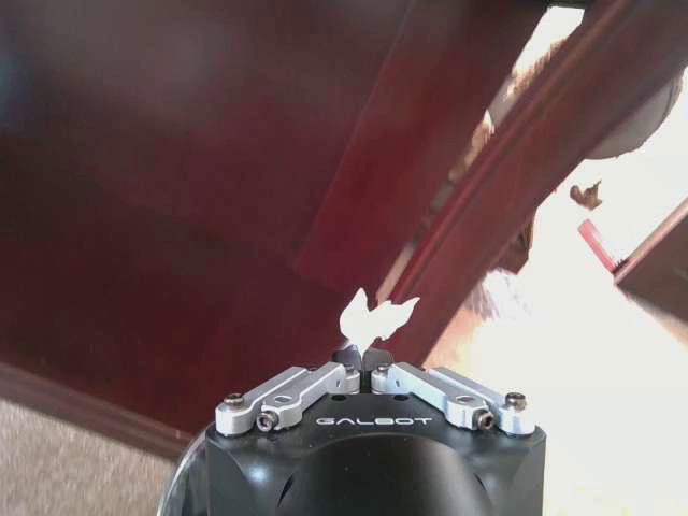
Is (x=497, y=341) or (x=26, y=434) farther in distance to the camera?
(x=497, y=341)

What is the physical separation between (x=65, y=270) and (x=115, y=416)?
0.875 ft

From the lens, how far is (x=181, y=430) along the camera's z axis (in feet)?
1.84

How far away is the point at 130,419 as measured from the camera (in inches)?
21.82

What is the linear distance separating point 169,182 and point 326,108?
339 mm

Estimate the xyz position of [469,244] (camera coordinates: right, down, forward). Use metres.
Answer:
(0.126, -0.017, 0.407)

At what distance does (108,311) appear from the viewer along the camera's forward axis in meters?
0.65

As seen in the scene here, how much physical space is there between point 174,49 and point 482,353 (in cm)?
101.3

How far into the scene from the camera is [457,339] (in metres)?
1.15

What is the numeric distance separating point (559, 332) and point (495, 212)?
1245mm

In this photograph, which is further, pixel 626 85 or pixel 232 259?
pixel 232 259

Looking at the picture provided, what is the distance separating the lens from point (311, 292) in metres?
0.84

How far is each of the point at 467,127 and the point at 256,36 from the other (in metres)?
0.37

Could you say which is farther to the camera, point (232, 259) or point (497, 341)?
point (497, 341)

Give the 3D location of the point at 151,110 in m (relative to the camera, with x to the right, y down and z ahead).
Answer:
(-0.339, -0.273, 0.750)

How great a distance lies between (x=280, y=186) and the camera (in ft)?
2.60

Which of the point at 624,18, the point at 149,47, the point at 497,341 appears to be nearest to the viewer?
the point at 624,18

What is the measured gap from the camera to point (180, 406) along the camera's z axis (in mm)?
579

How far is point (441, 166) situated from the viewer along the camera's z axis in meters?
0.73

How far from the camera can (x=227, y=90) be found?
2.352 ft

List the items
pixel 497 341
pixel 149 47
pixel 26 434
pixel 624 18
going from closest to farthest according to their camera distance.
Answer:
pixel 624 18
pixel 26 434
pixel 149 47
pixel 497 341

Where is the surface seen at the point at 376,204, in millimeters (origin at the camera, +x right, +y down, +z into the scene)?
(70, -106, 788)

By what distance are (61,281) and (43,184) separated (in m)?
0.24
